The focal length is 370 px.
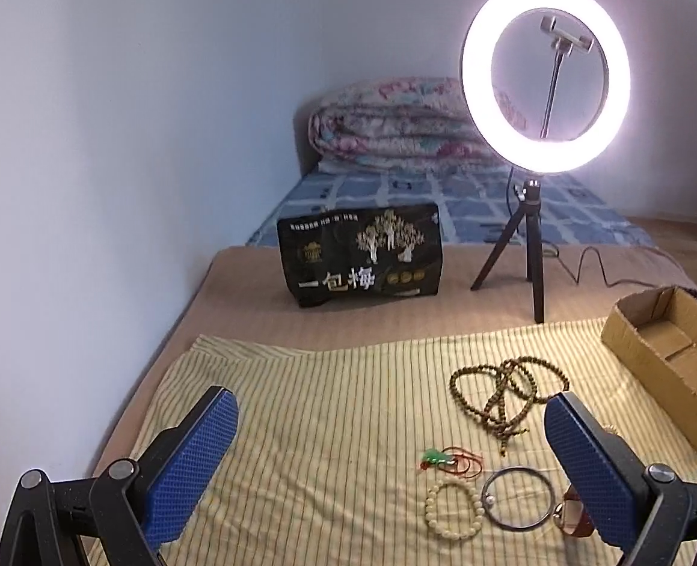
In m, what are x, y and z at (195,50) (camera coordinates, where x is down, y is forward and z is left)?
(-0.415, 0.531, 0.286)

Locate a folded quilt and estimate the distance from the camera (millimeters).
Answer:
(391, 116), 1140 millimeters

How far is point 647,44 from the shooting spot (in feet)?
3.545

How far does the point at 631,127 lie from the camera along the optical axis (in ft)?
4.443

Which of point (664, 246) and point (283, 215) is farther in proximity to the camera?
point (664, 246)

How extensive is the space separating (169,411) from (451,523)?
13.15 inches

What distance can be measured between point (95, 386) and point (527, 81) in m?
1.841

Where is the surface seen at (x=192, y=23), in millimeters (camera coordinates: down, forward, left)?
(-455, 496, 290)

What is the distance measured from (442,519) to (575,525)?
0.117 meters

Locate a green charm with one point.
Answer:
[446,461]

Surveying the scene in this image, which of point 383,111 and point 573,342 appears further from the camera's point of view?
point 383,111

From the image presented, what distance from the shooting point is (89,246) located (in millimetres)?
366

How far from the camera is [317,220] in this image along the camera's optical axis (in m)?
0.521

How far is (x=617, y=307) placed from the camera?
402 mm

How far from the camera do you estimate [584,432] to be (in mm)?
74

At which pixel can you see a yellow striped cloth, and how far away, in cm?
(326, 418), 38.3 cm

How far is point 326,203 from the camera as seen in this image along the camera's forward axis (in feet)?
3.373

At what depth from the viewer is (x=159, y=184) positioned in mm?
503

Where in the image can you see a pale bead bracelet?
[455,510]

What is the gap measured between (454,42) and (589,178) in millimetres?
966

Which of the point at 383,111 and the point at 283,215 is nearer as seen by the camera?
the point at 283,215

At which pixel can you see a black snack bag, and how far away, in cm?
(358,253), 53.0 cm

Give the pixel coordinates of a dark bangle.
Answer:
[519, 499]
